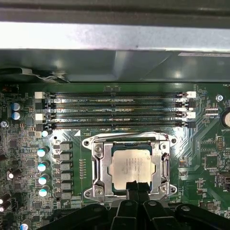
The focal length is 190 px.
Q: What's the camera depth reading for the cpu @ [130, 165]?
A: 7.8 inches
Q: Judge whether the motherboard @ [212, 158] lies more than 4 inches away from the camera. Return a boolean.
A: True
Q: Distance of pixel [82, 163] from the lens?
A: 8.1 inches
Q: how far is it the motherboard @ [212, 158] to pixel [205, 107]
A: 2.4 inches
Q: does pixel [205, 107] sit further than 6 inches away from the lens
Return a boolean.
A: True
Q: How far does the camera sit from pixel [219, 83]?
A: 7.9 inches
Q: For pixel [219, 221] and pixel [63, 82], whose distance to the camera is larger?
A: Pixel [63, 82]
